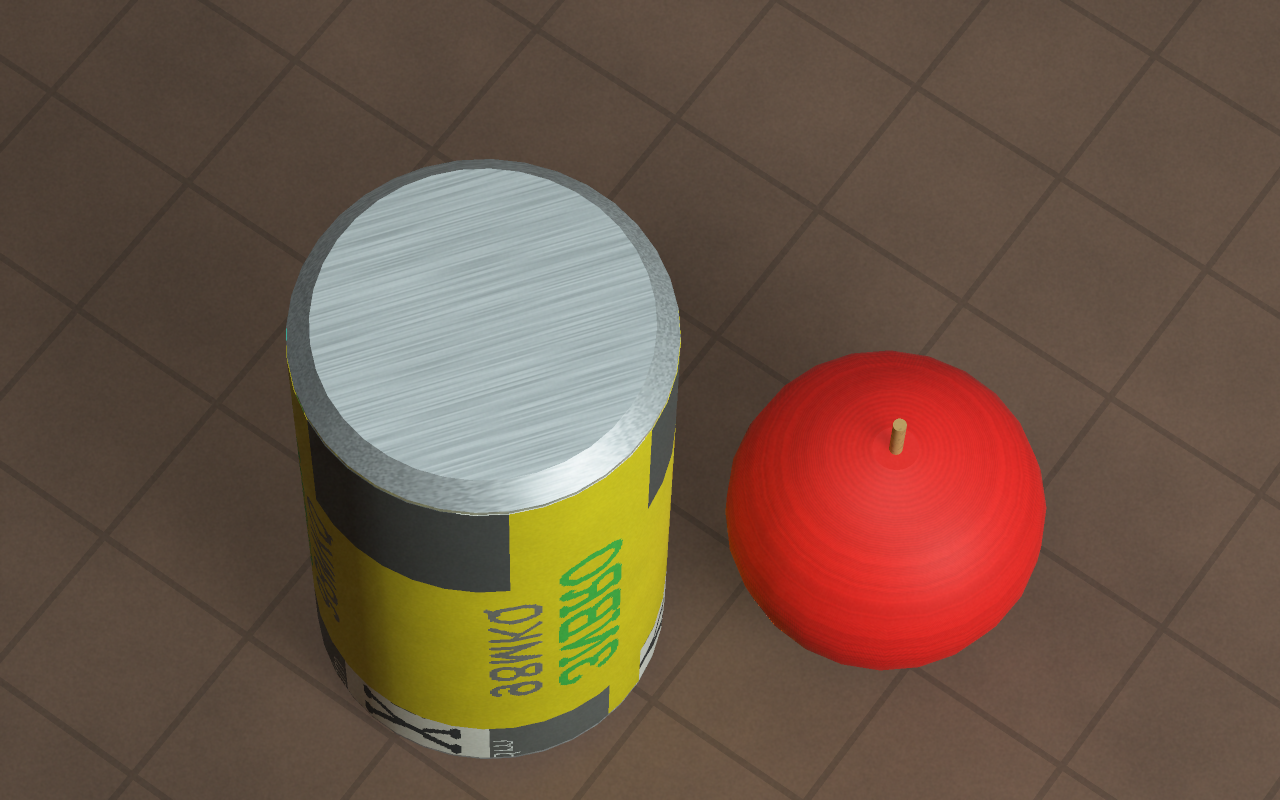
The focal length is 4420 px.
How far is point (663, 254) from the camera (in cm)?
87.8
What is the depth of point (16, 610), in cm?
84.3
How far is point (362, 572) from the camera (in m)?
0.77
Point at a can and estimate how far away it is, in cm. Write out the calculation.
Pixel: (486, 452)
Opposite edges: (299, 459), (673, 459)
Size in pixels = 673 − 299 = 374 px
Physical size ≈ 6.4 cm
Distance from the camera = focal length × physical size ÷ size in pixels = 4420 × 6.4 ÷ 374 = 75.6 cm
